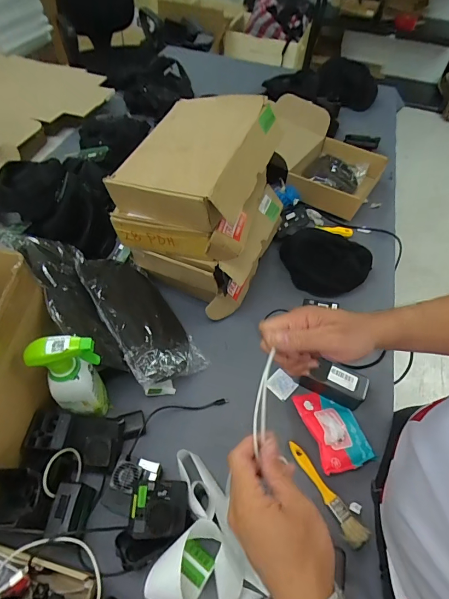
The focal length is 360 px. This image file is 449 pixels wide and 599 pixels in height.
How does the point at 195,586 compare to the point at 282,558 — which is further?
the point at 195,586

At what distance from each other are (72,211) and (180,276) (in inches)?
10.82

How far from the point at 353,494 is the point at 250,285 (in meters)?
0.438

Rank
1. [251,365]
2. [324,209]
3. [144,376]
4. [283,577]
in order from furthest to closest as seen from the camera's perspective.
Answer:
[324,209] → [251,365] → [144,376] → [283,577]

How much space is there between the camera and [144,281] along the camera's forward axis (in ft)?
2.506

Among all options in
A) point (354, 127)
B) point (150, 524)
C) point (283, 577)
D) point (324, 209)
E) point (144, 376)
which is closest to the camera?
point (283, 577)

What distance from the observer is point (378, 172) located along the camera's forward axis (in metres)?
1.117

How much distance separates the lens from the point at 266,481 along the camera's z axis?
0.322m

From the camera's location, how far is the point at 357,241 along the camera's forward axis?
936mm

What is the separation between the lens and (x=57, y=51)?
1.814 m

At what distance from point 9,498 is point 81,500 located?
3.87 inches

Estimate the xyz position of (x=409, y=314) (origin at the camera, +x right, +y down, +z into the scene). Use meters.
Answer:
(0.204, 0.016, 0.394)

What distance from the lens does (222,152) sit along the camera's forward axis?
67.9 cm

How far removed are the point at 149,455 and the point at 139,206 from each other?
1.407 ft

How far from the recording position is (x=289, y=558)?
0.282m

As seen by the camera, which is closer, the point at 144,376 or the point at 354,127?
the point at 144,376

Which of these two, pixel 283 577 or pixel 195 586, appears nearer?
pixel 283 577

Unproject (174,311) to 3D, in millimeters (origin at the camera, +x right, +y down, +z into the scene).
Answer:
(-106, 25, 762)

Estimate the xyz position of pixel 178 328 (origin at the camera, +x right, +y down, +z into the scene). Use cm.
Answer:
(-9.5, 5.9, 72.8)

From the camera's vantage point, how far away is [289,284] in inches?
32.63

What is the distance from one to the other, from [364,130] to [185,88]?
84.0 cm

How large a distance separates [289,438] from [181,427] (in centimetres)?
19.3

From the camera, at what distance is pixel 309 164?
1165 mm
